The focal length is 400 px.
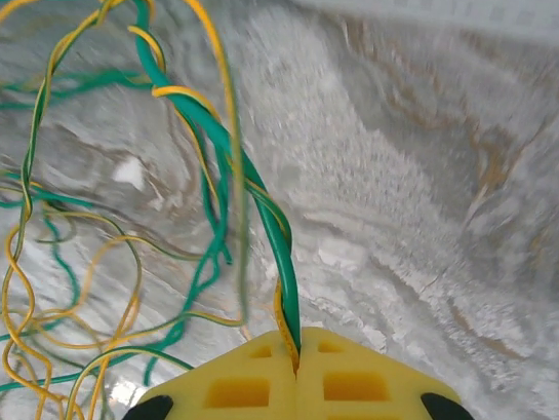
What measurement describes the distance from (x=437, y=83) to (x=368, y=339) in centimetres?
13.3

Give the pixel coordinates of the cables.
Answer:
[207,127]

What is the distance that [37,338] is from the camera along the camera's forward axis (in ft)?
0.783

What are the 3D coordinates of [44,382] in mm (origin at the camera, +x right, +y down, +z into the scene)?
(-134, 98, 233)

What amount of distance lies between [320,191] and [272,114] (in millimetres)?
52

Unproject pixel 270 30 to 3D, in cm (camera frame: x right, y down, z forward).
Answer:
(-0.5, -10.5, 23.0)

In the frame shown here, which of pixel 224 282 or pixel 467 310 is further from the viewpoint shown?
pixel 224 282

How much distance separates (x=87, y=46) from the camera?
262 mm

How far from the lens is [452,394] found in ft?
0.207

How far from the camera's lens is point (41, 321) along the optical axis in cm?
23.9

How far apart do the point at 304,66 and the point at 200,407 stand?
0.195m

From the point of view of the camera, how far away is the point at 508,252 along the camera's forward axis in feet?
0.597

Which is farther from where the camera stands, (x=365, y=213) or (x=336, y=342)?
(x=365, y=213)

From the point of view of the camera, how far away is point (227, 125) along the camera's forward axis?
0.228 m

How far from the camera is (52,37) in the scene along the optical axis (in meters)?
0.271

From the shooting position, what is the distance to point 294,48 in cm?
22.5

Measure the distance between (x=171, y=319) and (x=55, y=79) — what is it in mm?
177
